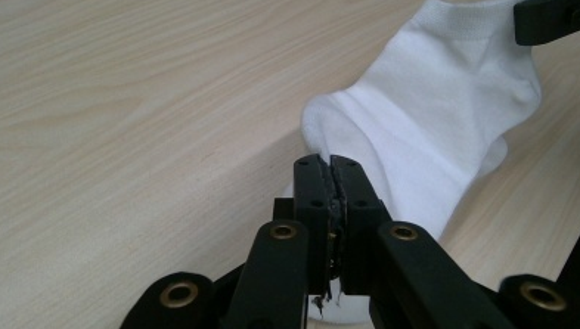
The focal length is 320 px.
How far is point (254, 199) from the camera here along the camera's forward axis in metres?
0.170

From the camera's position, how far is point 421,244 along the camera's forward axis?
0.062 metres

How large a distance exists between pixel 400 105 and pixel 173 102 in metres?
0.138

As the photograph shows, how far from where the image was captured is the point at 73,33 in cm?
21.7

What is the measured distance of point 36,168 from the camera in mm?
163

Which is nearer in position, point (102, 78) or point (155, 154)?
point (155, 154)

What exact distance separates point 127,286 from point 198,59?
150 millimetres

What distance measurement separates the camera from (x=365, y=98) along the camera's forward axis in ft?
0.628

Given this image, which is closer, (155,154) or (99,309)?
(99,309)

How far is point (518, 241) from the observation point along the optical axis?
0.587 feet

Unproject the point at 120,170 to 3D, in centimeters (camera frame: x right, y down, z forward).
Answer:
(-8.9, 0.3, 16.9)

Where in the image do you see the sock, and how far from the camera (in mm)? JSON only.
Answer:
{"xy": [428, 129], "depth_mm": 183}

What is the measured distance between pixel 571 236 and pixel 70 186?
28.4 centimetres

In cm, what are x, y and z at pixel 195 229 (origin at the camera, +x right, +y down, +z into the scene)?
(-4.6, 3.2, 15.7)

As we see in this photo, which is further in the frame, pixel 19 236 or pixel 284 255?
pixel 19 236

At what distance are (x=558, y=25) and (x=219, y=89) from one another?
7.21 inches

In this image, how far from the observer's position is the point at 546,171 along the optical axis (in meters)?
0.213

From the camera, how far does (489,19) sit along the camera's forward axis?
0.513 feet
